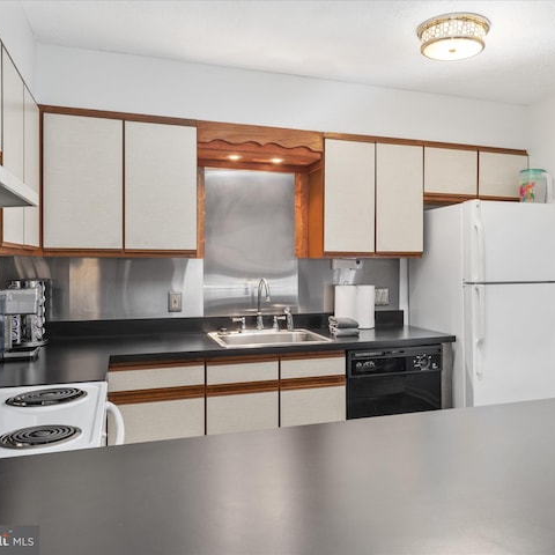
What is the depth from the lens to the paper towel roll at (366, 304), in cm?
343.9
